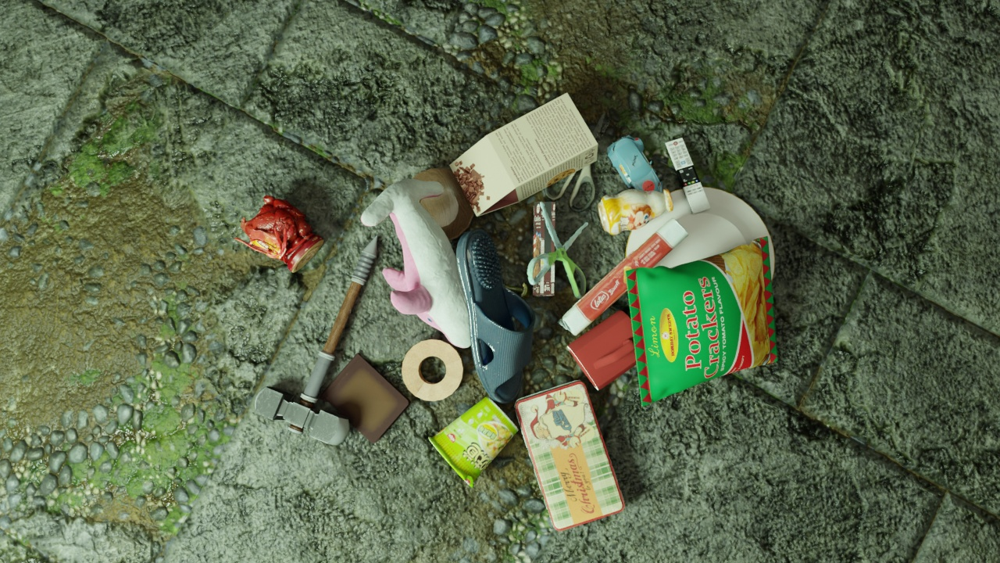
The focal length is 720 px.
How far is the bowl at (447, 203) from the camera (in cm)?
112.0
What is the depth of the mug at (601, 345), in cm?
105.4
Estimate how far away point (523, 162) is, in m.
1.059
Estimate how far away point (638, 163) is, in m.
1.101
